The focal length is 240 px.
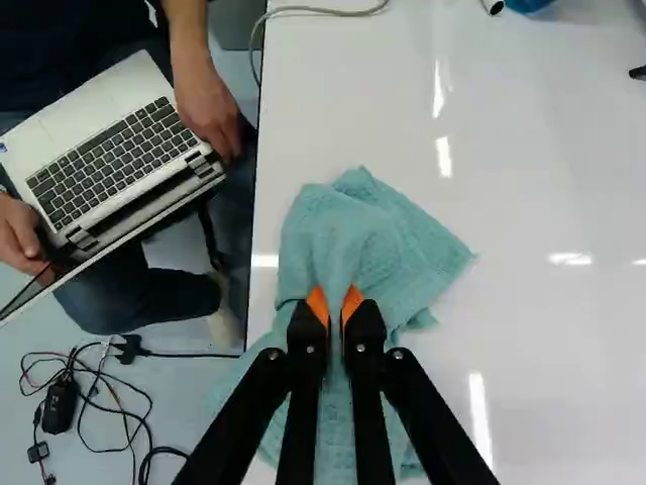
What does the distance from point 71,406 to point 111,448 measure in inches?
8.84

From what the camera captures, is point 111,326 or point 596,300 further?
point 111,326

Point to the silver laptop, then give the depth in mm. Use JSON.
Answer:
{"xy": [112, 158], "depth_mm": 401}

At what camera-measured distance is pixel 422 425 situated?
96 millimetres

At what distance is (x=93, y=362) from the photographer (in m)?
0.927

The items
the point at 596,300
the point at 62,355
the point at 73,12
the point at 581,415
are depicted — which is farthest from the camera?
the point at 62,355

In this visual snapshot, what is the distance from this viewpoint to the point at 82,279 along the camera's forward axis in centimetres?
38.7

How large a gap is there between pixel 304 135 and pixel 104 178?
38.3 centimetres

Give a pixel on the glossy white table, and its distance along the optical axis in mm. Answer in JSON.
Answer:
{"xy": [535, 354], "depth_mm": 202}

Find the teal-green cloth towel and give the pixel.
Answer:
[389, 237]

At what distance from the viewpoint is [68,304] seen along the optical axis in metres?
0.393

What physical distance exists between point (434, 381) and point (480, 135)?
24.8cm

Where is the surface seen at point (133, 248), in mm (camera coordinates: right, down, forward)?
(-389, -7, 466)

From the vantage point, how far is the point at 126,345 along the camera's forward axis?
0.929m

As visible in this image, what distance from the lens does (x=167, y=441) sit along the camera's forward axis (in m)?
0.863

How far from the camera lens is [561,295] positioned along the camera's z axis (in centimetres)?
21.3

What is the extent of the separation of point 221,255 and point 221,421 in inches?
39.33

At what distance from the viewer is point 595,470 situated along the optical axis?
0.179m

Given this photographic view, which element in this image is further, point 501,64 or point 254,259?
point 501,64

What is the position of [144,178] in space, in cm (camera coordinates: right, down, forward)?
(-32.1, -12.6, 40.7)
